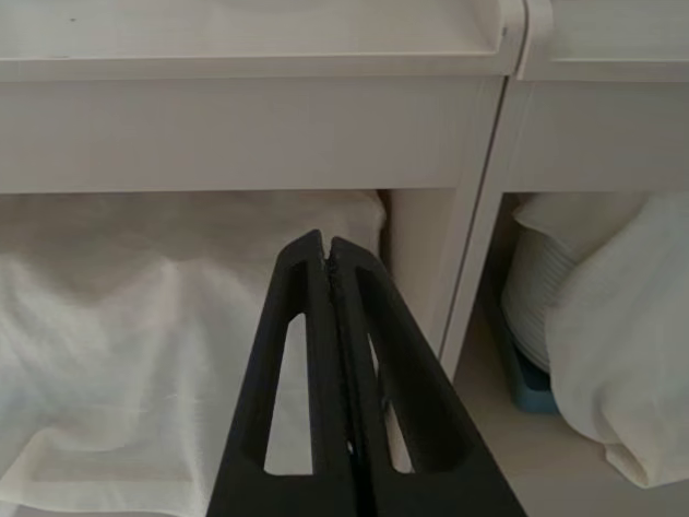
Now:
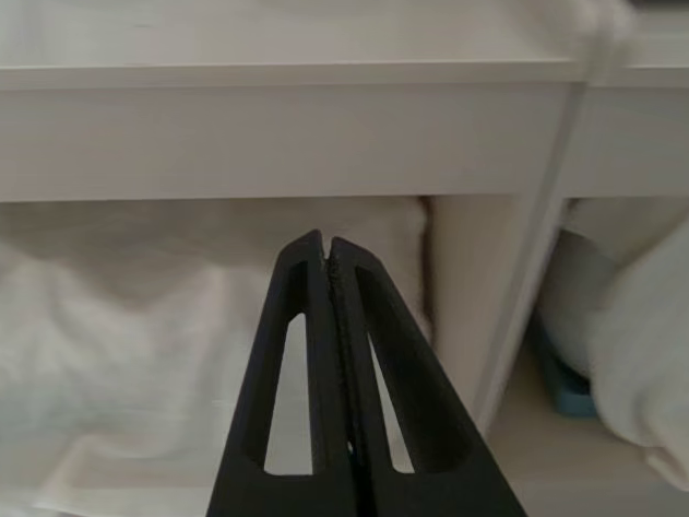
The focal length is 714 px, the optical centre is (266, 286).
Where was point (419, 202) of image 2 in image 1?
[377, 197]
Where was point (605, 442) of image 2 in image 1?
[565, 438]
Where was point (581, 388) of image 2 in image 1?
[542, 385]
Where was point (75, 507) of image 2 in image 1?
[33, 500]
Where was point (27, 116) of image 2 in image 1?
out of view
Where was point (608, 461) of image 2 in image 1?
[568, 458]
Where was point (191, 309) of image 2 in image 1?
[145, 303]
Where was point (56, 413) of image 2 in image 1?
[15, 406]
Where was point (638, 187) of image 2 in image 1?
[572, 181]
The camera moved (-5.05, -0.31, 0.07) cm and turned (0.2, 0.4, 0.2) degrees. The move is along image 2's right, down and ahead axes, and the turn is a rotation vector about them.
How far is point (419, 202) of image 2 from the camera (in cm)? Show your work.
Same point in image 1: (377, 197)
Lens distortion: small
With the camera's turn undone = (377, 197) rotated by (-0.2, -0.4, -0.2) degrees = (372, 199)
Parallax in x = 372 - 419 = -47 px
Pixels from centre = 372 - 266 = 106 px
Depth = (focal length * move right - pixels from centre * move ahead) / parallax = (714 * (-5.05) - 106 * 0.07) / (-47) = (-3605.7 - 7.42) / (-47) = -3613.12 / (-47) = 76.9 cm
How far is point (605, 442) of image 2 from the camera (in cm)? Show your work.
Same point in image 1: (565, 438)
Lens distortion: small
With the camera's turn undone = (565, 438) rotated by (-0.2, -0.4, -0.2) degrees = (560, 439)
Parallax in x = 560 - 605 = -45 px
Pixels from centre = 560 - 266 = 294 px
Depth = (focal length * move right - pixels from centre * move ahead) / parallax = (714 * (-5.05) - 294 * 0.07) / (-45) = (-3605.7 - 20.58) / (-45) = -3626.28 / (-45) = 80.6 cm
